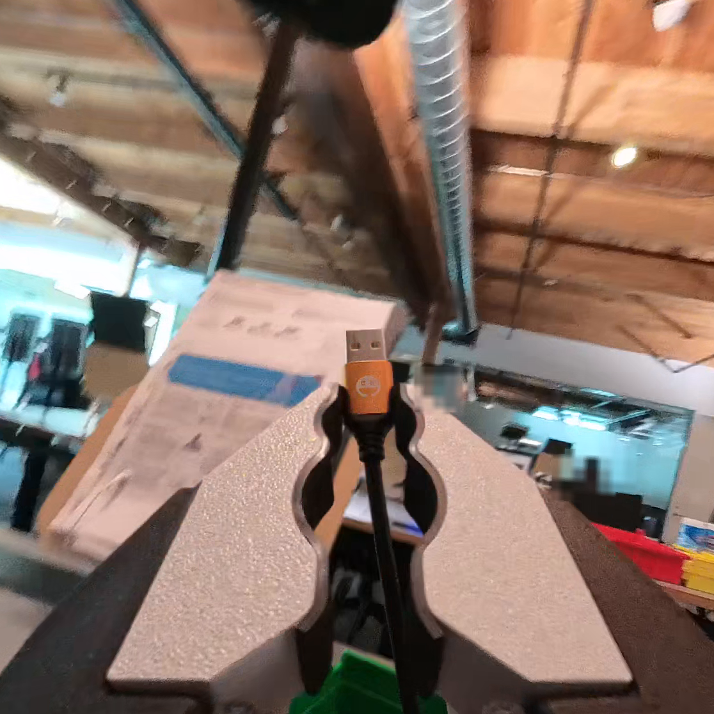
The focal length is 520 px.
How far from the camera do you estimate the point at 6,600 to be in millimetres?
588

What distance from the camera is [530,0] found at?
120.97 inches

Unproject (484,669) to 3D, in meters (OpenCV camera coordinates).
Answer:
(0.017, 0.041, 0.060)

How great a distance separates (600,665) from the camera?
0.193ft

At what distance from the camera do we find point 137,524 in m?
0.56

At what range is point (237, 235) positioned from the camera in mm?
1109

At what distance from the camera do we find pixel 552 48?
3.33 metres

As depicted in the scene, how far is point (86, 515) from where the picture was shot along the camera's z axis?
22.38 inches

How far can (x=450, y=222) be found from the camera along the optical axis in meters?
4.08

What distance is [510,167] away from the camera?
461.4 centimetres
